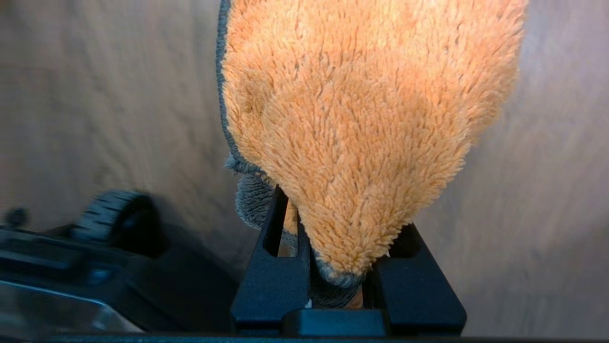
Can you tell me which is farther away, the surface at (586,146) or the surface at (100,80)? Answer in a sentence.
Between the surface at (586,146) and the surface at (100,80), the one lying at greater depth is the surface at (100,80).
Say the depth of the surface at (112,218). Answer in a sentence.
The depth at the surface at (112,218) is 45.0 cm.
Any idea how far the surface at (586,146) is from the surface at (145,275)? Answer in a sentence.
The surface at (586,146) and the surface at (145,275) sit about 62.2 cm from each other.
For this image, is the surface at (145,275) less than 80 cm away from the camera?
Yes
Quick sanity check: the surface at (491,132) more than 65 cm out from the camera?
No
Is the surface at (509,166) in excess of 20 cm from the lens?
Yes
Check whether the distance from the camera to the surface at (86,249) exceeds 100 cm.
No
How far is it from the surface at (100,80) over to the surface at (86,249)? Answer in a sentence.
In the real scene, the surface at (100,80) and the surface at (86,249) are separated by 25.6 cm, point to point.
